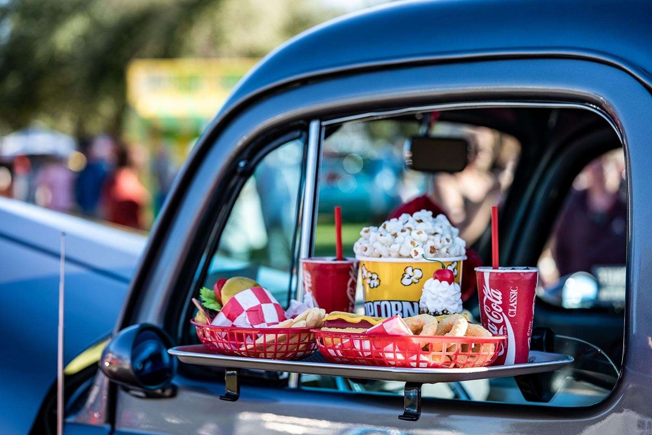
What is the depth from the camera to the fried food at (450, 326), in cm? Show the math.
Edges: (437, 325), (467, 325)
Actual span parallel to the image plane ≈ 4.2 cm
Apparent span = 467 − 437 = 30 px
Focal length ≈ 1750 px
Distance = focal length × actual span / apparent span = 1750 × 4.2 / 30 = 245.0 cm
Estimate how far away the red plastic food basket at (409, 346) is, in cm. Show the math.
Edges: (317, 346), (498, 353)
Actual span parallel to the image plane ≈ 25.1 cm
Apparent span = √((498 − 317)² + (353 − 346)²) = 181 px
Distance = focal length × actual span / apparent span = 1750 × 25.1 / 181 = 242.7 cm
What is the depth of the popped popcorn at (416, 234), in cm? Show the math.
Edges: (354, 243), (465, 245)
Actual span parallel to the image plane ≈ 16.5 cm
Apparent span = √((465 − 354)² + (245 − 243)²) = 111 px
Distance = focal length × actual span / apparent span = 1750 × 16.5 / 111 = 260.1 cm
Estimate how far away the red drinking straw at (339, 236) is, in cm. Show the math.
Edges: (337, 206), (339, 260)
Actual span parallel to the image plane ≈ 8.6 cm
Apparent span = √((339 − 337)² + (260 − 206)²) = 54 px
Distance = focal length × actual span / apparent span = 1750 × 8.6 / 54 = 278.7 cm
